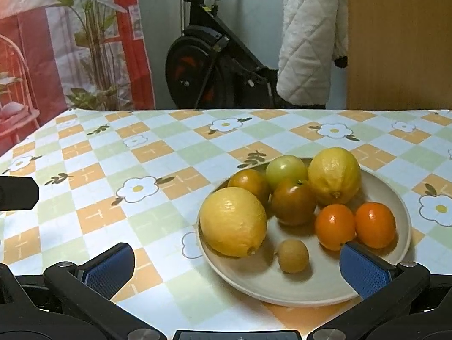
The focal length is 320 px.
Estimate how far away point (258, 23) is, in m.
1.42
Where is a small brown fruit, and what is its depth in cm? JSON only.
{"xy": [293, 256], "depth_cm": 24.3}
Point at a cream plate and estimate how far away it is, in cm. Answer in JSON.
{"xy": [325, 278], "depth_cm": 24.2}
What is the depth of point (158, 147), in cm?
48.2
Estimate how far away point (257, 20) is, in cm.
140.8
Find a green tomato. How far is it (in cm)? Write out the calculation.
Position in the image: (286, 171)
Endpoints: (265, 176), (305, 165)
Apparent span = sqrt((305 - 265)**2 + (176 - 165)**2) = 41 px
True span ~ 4.2 cm
Distance = focal length * true span / apparent span = 320 * 4.2 / 41 = 32.8 cm
